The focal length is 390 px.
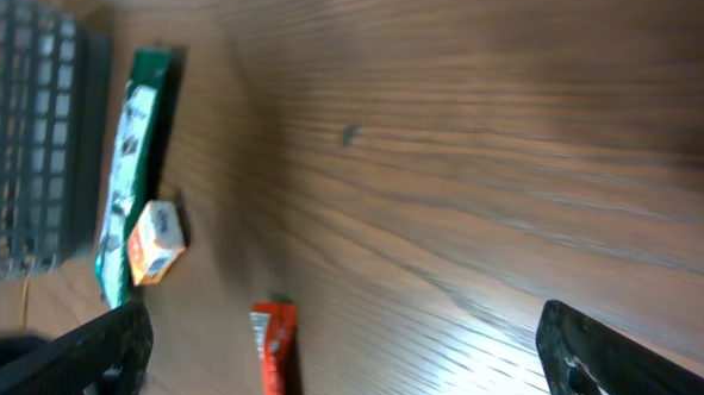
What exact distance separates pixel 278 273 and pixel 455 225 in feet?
0.459

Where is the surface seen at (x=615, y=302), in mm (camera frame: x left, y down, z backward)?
(-100, 40, -149)

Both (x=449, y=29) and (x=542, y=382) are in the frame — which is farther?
(x=449, y=29)

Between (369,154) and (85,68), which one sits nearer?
(369,154)

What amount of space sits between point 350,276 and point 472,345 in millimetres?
79

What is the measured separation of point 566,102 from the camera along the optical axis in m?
0.161

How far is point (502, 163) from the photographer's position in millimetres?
177

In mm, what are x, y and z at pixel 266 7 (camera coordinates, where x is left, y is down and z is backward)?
(67, -147, -294)

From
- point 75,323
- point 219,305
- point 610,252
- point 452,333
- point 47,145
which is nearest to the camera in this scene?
point 610,252

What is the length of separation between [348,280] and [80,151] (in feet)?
1.510

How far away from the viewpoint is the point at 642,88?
14.5 centimetres

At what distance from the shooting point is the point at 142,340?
3.71 inches

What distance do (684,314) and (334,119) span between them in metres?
0.189

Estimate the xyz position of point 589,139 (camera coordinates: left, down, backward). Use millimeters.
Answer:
(-94, -23, -156)

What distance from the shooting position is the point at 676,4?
14.0cm

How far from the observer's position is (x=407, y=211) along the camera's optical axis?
0.208m

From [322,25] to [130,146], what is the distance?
0.812 ft

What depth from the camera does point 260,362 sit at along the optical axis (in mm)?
287

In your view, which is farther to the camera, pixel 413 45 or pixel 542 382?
pixel 413 45

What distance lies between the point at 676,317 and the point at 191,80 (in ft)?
1.265

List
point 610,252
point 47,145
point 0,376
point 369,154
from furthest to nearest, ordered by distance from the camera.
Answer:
1. point 47,145
2. point 369,154
3. point 610,252
4. point 0,376

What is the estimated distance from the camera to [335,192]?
0.243 meters

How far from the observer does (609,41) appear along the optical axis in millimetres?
152
